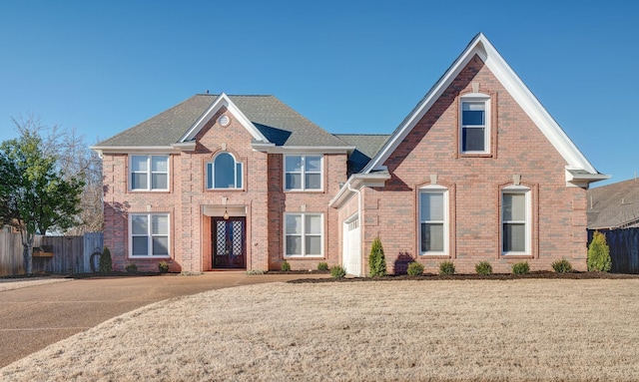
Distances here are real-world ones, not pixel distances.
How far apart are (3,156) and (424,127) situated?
54.8ft

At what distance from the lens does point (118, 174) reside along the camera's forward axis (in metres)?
21.1

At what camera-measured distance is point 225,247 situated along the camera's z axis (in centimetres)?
2275

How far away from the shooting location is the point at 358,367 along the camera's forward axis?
552 centimetres

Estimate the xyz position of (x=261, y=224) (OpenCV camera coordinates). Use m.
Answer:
(-2.36, 1.37, 20.75)

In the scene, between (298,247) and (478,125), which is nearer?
(478,125)

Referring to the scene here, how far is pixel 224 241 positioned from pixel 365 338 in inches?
659

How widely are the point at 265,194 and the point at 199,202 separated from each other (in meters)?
2.63

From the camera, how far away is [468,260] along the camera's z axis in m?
14.3

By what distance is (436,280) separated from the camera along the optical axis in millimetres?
12797

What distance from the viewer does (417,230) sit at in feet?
46.8

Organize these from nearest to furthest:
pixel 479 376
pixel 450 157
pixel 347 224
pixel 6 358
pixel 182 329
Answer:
pixel 479 376 < pixel 6 358 < pixel 182 329 < pixel 450 157 < pixel 347 224

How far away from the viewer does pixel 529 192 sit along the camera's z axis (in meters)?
14.6

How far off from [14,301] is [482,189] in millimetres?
12108

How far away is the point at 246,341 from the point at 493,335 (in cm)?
331

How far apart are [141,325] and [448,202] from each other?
9.31m

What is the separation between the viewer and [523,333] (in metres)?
7.05

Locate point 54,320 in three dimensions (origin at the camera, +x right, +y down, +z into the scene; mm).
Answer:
(-4607, 2256, 8938)

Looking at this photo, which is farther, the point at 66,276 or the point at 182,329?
the point at 66,276

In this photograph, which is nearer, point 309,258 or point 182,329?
point 182,329

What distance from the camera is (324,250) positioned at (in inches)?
838

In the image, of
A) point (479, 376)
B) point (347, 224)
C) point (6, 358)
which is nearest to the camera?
point (479, 376)

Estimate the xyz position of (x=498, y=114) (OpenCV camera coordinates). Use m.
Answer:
(5.09, -2.19, 14.62)
